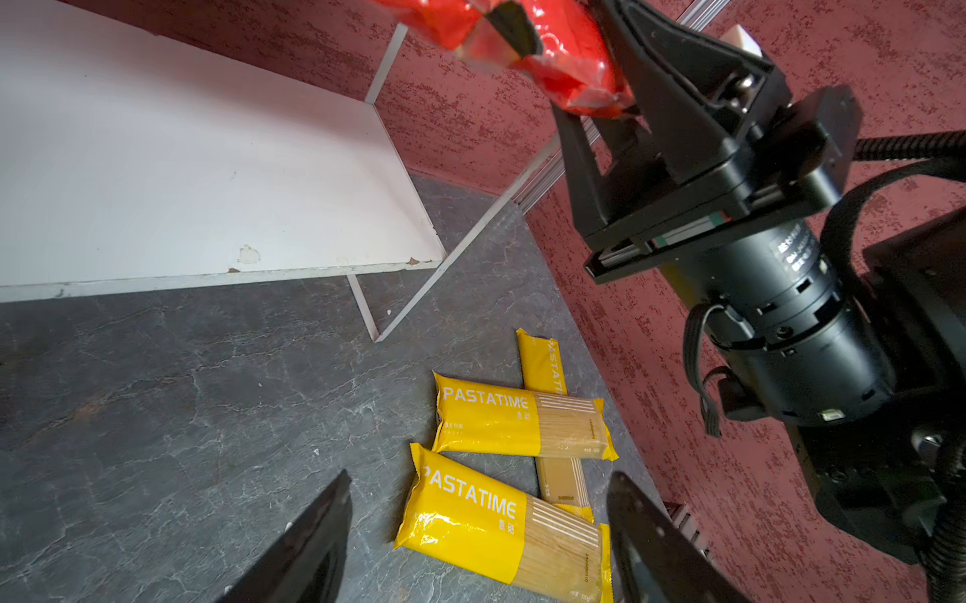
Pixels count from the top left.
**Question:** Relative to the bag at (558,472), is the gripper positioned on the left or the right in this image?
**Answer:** left

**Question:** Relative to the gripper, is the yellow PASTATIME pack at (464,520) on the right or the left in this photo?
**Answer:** left

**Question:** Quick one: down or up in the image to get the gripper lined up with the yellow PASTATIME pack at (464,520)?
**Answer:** down

